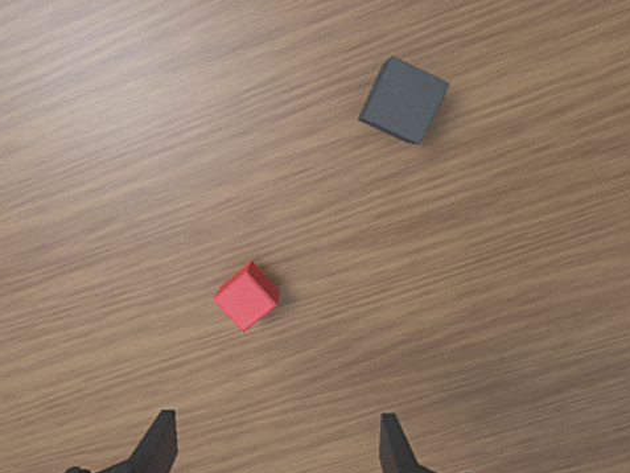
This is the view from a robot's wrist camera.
**Question:** Estimate the real-world distance between the block seen at (247, 296) and the spot at pixel (87, 465).
**Answer:** Approximately 19.5 cm.

**Question:** Is the block seen at (247, 296) farther from the camera than the spot at pixel (285, 395), or is it the other way around?
**Answer:** My answer is the spot at pixel (285, 395).

**Question:** I want to know how far the spot at pixel (74, 375) is from the camera.
**Answer:** 30.4 cm, roughly.

